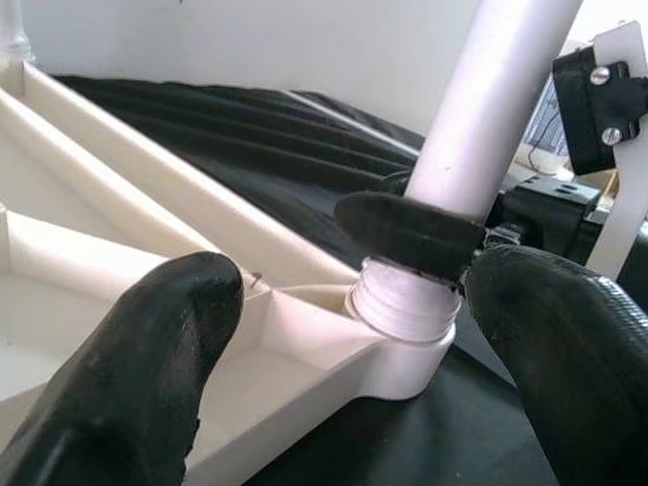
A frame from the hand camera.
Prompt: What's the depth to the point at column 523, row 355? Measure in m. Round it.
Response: 0.08 m from the camera.

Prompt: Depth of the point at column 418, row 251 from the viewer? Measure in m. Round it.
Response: Roughly 0.20 m from the viewpoint.

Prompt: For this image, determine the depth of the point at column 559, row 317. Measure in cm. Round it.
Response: The point at column 559, row 317 sits about 7 cm away.

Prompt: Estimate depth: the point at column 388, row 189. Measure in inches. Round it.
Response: Estimated at 9 in.

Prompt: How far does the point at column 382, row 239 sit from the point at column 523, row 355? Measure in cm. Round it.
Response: Estimated: 13 cm.

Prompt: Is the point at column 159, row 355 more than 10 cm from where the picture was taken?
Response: no

